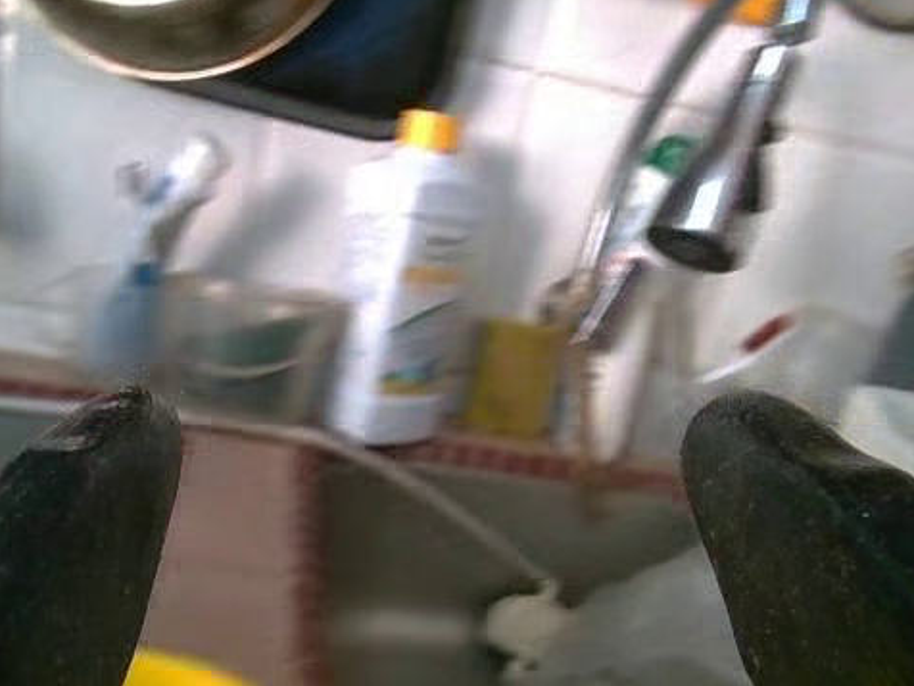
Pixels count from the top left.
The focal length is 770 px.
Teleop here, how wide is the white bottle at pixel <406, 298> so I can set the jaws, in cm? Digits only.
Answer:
8.3
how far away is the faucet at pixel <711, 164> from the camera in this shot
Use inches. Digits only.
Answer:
15.1
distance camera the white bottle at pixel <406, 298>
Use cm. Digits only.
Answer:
51.5
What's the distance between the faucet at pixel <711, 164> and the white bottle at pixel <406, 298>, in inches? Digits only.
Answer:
8.0
